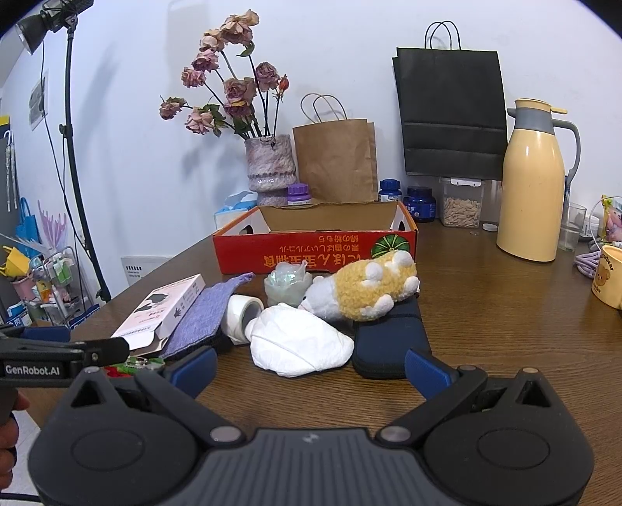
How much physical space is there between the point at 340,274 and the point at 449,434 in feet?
0.754

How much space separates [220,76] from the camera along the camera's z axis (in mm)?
705

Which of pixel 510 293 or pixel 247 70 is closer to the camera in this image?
pixel 510 293

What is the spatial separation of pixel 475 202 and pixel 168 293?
0.664 m

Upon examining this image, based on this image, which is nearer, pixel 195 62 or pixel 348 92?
pixel 195 62

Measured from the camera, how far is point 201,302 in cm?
34.9

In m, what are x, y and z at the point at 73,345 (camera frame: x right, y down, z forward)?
(-0.143, 0.039, 0.126)

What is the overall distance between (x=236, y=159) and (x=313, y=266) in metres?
0.580

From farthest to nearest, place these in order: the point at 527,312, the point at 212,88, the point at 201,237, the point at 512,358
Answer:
the point at 201,237 > the point at 212,88 > the point at 527,312 > the point at 512,358

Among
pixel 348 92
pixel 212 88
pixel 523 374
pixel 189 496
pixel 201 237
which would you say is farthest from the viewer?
pixel 201 237

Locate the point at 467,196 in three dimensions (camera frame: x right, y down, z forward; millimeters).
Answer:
(369, -200, 596)

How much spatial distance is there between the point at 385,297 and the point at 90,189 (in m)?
1.505

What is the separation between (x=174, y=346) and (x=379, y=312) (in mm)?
210

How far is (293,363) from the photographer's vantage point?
0.253m

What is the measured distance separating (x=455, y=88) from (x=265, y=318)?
2.066ft

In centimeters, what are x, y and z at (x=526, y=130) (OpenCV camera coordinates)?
(39.2, -27.5, 36.3)

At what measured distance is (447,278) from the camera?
410 millimetres

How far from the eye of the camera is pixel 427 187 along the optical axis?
68.8 centimetres

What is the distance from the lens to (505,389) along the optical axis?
0.229 ft

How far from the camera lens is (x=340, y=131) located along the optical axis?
646mm

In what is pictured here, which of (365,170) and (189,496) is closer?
(189,496)

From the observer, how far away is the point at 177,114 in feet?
2.648

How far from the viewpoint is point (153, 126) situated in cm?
84.8
